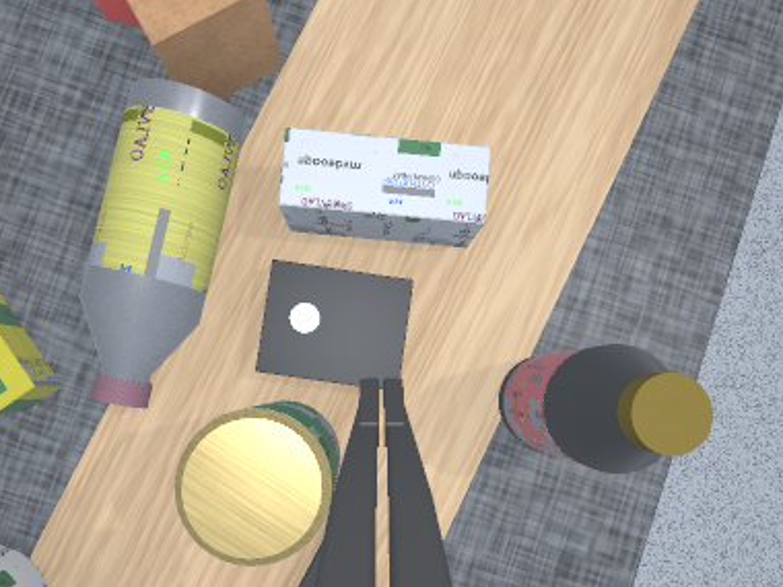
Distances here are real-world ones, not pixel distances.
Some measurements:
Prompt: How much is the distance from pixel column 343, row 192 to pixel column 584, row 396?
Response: 16.1 cm.

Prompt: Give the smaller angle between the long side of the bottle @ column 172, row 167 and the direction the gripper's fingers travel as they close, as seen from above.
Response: 77 degrees.

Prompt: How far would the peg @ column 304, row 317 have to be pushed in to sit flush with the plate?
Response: 0.7 cm.

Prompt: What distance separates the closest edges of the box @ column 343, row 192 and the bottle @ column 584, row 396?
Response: 7.7 cm.

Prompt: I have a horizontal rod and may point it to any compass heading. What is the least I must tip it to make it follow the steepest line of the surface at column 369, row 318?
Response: 0 degrees.

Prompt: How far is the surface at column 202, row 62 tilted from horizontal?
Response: 90 degrees.

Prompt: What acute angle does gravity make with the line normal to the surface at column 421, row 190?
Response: 0 degrees.

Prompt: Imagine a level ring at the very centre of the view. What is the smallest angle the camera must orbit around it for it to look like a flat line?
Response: 82 degrees.

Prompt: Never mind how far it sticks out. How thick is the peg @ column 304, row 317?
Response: 1.6 cm.

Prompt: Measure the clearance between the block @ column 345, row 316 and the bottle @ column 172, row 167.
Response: 3.1 cm.

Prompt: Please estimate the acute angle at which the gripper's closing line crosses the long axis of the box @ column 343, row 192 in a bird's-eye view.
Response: 5 degrees.

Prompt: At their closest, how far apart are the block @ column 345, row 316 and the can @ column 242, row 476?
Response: 1.4 cm.

